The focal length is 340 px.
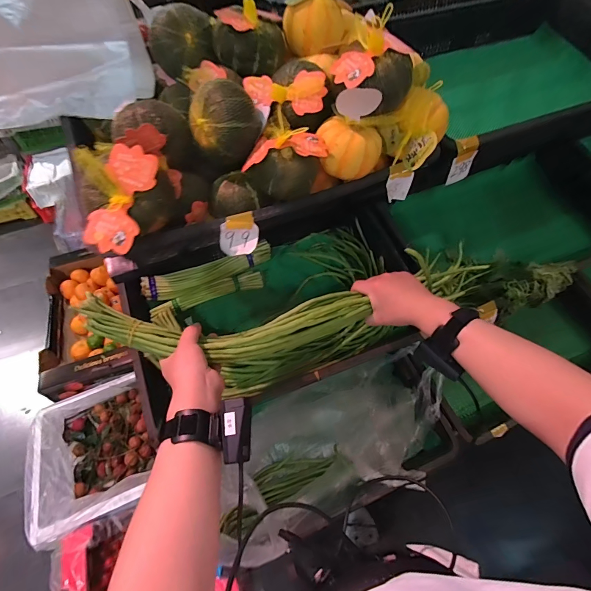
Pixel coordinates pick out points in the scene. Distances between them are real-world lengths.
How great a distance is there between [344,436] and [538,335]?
862 mm

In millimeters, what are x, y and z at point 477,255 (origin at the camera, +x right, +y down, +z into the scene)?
(502, -110, 929)

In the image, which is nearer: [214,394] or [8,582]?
[214,394]

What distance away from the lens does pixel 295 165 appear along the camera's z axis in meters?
0.481

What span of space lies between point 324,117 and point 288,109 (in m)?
0.057

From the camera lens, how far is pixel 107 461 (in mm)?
949

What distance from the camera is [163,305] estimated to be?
74.0cm

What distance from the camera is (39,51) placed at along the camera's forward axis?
0.521 m

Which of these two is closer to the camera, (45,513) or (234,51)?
(234,51)

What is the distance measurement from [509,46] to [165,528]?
1.292 meters

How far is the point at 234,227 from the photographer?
499 millimetres

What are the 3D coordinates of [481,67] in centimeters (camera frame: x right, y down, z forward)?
(49.9, -61.0, 90.1)

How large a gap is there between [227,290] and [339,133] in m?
0.421

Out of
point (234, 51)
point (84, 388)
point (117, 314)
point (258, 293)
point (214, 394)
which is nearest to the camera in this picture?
point (214, 394)

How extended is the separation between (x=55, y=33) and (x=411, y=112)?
55.1 centimetres

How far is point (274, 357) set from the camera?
2.308 feet

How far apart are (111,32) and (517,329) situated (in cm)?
139.4

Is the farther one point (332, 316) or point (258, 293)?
point (258, 293)

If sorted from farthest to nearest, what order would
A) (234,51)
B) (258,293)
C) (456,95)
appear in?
(456,95) > (258,293) > (234,51)

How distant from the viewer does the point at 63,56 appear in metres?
0.533

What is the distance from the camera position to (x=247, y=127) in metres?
0.470

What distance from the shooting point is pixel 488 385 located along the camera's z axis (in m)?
0.421

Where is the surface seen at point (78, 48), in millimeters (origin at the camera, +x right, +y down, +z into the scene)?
(-341, -389, 529)
